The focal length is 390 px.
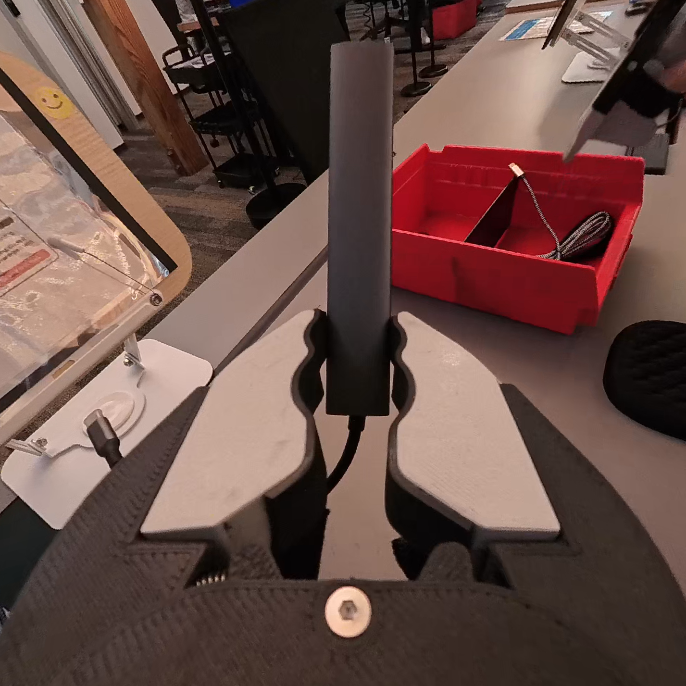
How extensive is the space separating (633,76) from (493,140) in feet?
1.88

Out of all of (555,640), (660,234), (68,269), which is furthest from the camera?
(660,234)

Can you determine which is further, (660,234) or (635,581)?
(660,234)

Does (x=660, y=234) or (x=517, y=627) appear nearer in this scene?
(x=517, y=627)

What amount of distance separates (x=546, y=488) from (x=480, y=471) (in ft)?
0.04

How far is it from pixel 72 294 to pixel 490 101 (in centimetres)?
102.1

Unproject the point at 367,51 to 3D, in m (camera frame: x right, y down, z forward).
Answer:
(0.008, -0.090, 0.120)

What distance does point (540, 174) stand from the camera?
49.8 centimetres

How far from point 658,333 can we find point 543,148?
537 millimetres

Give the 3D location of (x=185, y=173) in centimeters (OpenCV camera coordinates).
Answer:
(-116.1, -125.4, 293.3)

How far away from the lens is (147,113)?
2667 millimetres

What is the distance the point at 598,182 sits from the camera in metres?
0.46

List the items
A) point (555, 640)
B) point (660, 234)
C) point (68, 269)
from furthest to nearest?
point (660, 234)
point (68, 269)
point (555, 640)

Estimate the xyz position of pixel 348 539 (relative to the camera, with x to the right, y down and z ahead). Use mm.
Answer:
(6, 168, 331)

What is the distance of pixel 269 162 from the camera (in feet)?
8.37

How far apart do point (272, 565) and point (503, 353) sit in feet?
1.34

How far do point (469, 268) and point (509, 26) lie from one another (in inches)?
57.55

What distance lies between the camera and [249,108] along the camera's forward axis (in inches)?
92.03

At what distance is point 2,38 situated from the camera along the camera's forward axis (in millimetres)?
2967

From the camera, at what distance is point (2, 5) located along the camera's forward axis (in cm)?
292.0

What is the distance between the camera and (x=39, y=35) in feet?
10.05

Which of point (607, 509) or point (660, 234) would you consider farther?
point (660, 234)

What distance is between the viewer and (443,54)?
3.57 m
